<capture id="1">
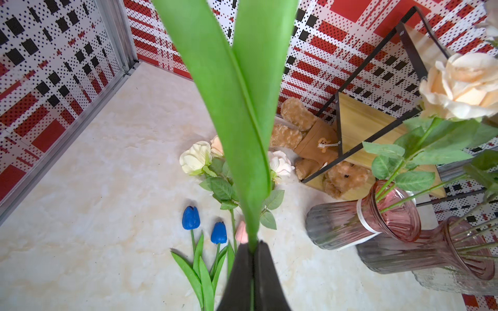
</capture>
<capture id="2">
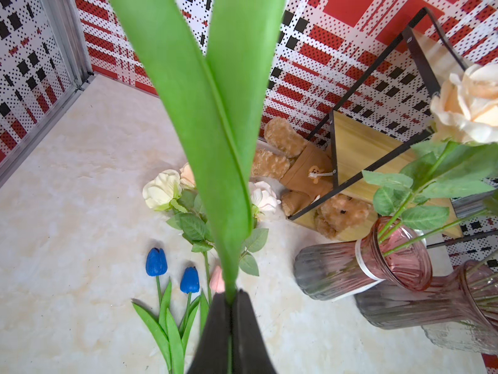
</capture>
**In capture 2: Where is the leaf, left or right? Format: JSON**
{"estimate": "right"}

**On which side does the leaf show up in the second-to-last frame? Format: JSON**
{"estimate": "right"}

